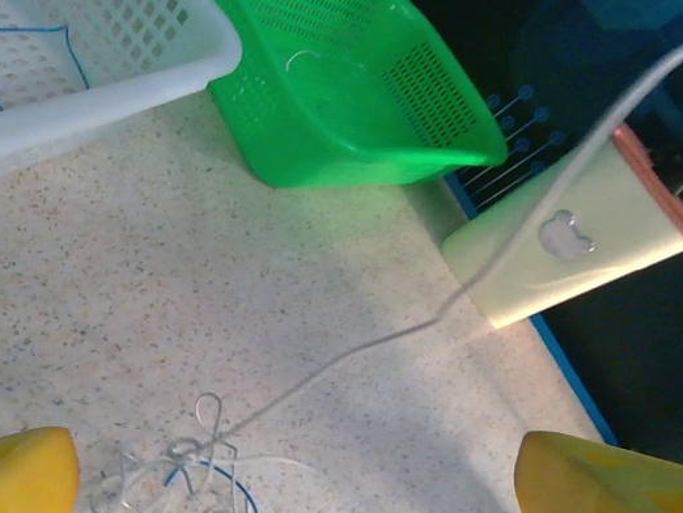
Operator: How much further along its pointing direction must the tool tip go to reach the level of the white basket at (152,39) in mm? Answer in JSON.
Robot: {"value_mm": 298}
Operator: Estimate how far the white basket at (152,39) sits to the left or right of the gripper tips. Report lengths in mm. Answer in JSON. Positive means right.
Robot: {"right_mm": -96}
